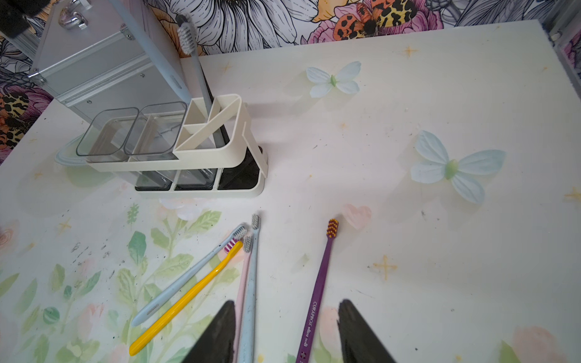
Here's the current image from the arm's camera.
<question>Less than 11 centimetres from the camera: is that where the white toothbrush holder at 250,139 is?</question>
<answer>no</answer>
<question>The silver case at 98,68 — depth in cm?</question>
<answer>31.2 centimetres</answer>
<question>Tell me how far into the scene the grey toothbrush at 186,36 sits, measured from the camera. Give it in cm.</question>
<answer>20.1 centimetres</answer>
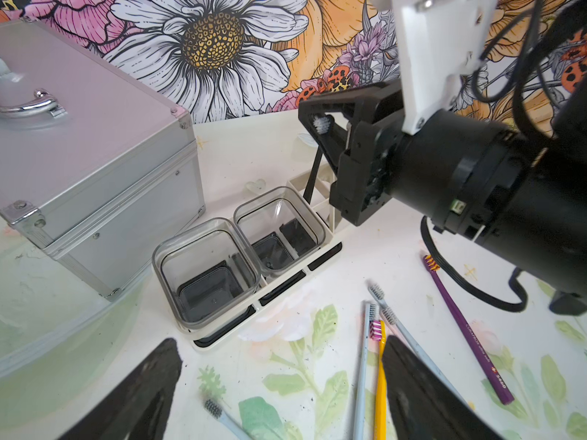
<question>Less than 10 centimetres from the camera: is that where the toothbrush holder at 335,228 is?</question>
<answer>no</answer>
<question>The dark toothbrush at 314,171 — depth in cm?</question>
<answer>27.3 centimetres</answer>
<question>Tell me how far into the scene the spot at 156,204 sits, measured from the camera. Give it in cm.</question>
<answer>26.1 centimetres</answer>
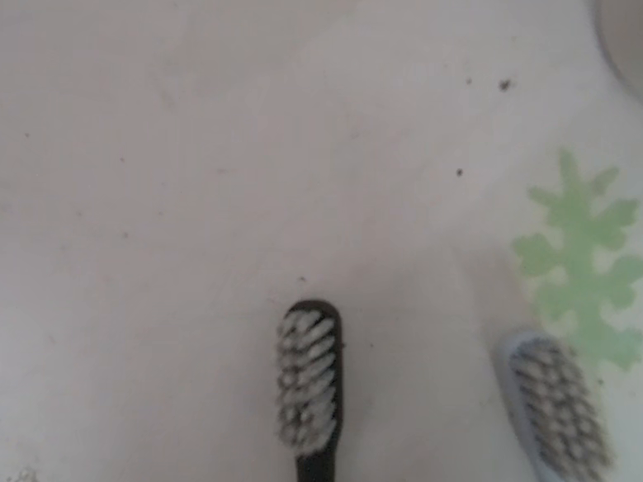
<question>Less than 6 centimetres from the camera: is that where the spot at 302,235 is?</question>
<answer>no</answer>
<question>The black toothbrush at 307,381 — depth in cm?</question>
<answer>9.2 centimetres</answer>
<question>Tell me how far into the scene the spot at 621,22 sits, measured from the camera. Give it in cm.</question>
<answer>8.6 centimetres</answer>
